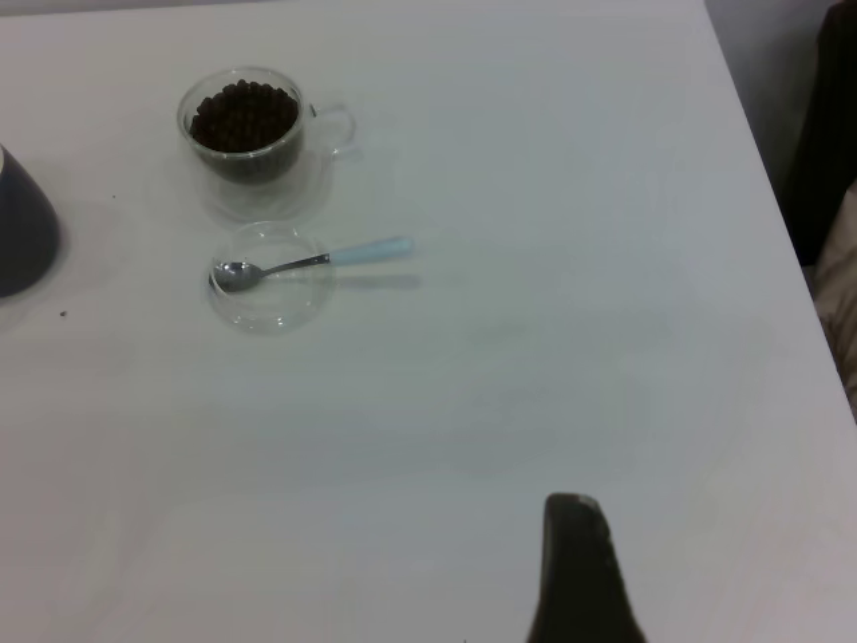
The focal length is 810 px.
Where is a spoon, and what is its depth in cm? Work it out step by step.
Position in the image: (236, 275)
Edges: (209, 280), (412, 250)
Apparent size = √((412 − 209)² + (280 − 250)²) = 205 px
True size ≈ 14.3 cm
Depth = focal length × true size / apparent size = 810 × 14.3 / 205 = 56.5 cm
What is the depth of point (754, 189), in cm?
60.4
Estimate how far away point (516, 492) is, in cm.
48.5
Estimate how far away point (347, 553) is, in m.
0.468
